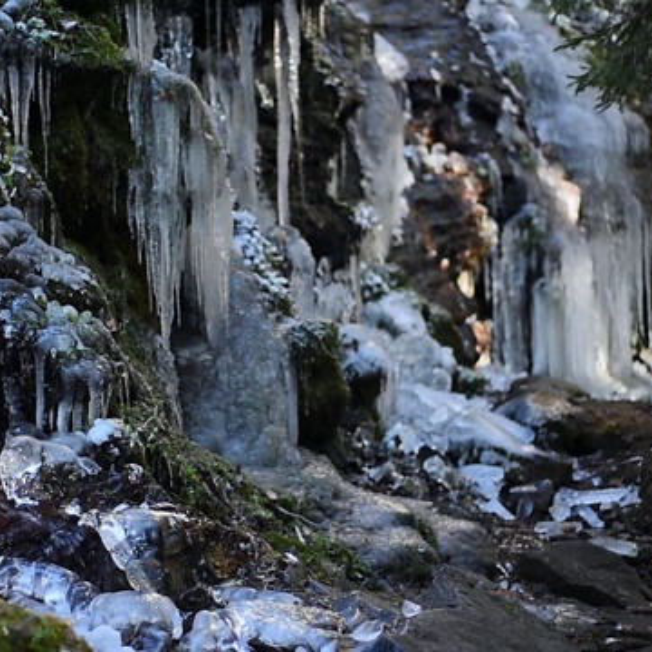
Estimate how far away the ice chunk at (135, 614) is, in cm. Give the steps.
Edge pixels: (88, 607), (182, 619)
True size ≈ 36.4 cm
Size in the image = √((182 − 88)² + (619 − 607)²) = 95 px
Focal length ≈ 1060 px
Distance from the camera = focal length × true size ÷ size in the image = 1060 × 36.4 ÷ 95 = 406.1 cm
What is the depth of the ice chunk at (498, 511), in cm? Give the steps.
Edge pixels: (477, 502), (515, 518)
True size ≈ 38.2 cm
Size in the image = √((515 − 477)² + (518 − 502)²) = 41 px
Distance from the camera = focal length × true size ÷ size in the image = 1060 × 38.2 ÷ 41 = 987.6 cm
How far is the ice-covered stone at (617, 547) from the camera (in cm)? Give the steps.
Edge pixels: (589, 540), (639, 551)
True size ≈ 40.5 cm
Size in the image = √((639 − 589)² + (551 − 540)²) = 51 px
Distance from the camera = focal length × true size ÷ size in the image = 1060 × 40.5 ÷ 51 = 841.8 cm
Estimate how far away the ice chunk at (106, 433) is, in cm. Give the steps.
Edge pixels: (86, 436), (123, 422)
True size ≈ 20.5 cm
Size in the image = √((123 − 86)² + (436 − 422)²) = 40 px
Distance from the camera = focal length × true size ÷ size in the image = 1060 × 20.5 ÷ 40 = 543.2 cm
